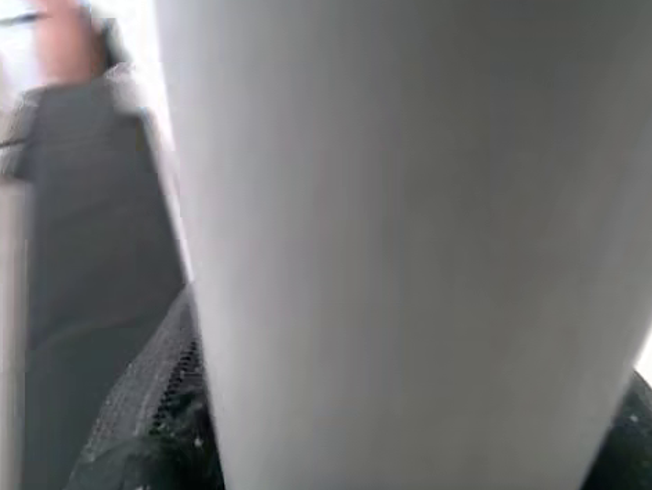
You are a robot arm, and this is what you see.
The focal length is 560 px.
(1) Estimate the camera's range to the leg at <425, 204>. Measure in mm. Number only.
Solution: 46
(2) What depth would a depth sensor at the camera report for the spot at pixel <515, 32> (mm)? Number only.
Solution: 40
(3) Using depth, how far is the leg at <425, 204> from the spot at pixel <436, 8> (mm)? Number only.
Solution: 15
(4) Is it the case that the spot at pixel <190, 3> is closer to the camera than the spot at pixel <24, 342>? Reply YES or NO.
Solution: YES.
